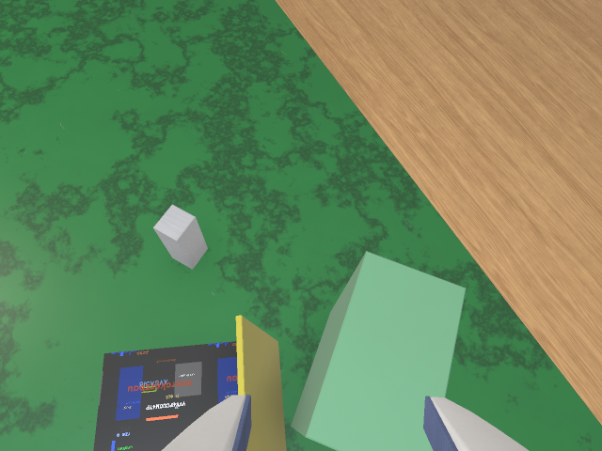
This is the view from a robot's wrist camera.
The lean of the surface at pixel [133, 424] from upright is 90 degrees.
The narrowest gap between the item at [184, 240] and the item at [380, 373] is 15.1 cm.
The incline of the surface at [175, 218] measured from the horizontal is 0 degrees.
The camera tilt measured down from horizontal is 64 degrees.
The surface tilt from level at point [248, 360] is 78 degrees.
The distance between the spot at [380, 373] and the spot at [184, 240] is 22.2 cm.
